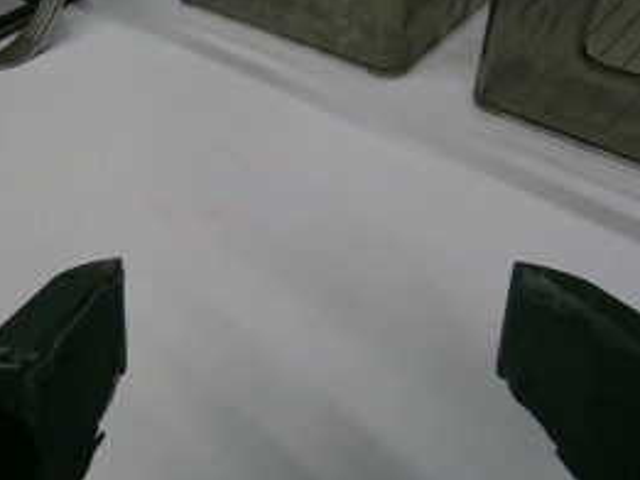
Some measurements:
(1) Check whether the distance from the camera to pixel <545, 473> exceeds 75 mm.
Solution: Yes.
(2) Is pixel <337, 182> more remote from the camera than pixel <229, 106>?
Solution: No.
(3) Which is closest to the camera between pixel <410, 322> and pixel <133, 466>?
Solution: Pixel <133, 466>.
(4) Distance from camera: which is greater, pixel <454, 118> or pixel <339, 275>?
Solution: Pixel <454, 118>.
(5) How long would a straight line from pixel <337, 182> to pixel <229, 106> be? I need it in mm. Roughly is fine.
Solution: 68 mm.
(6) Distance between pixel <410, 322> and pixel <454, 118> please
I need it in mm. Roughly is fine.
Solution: 95 mm.
